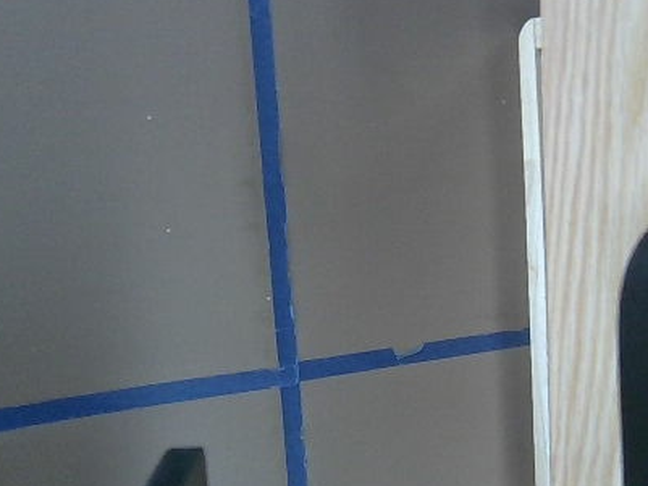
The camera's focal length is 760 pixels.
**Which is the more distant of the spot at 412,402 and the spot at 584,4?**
spot at 412,402

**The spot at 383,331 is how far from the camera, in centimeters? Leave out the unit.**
37.0

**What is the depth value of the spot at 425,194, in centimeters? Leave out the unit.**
37.0

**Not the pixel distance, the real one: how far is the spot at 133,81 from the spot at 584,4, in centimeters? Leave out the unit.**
18.8

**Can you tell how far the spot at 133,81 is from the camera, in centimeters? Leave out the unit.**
33.0

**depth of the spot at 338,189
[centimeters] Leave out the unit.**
35.8

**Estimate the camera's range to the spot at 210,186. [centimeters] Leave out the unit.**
34.2

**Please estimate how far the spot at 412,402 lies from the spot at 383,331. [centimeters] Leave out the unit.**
4.1

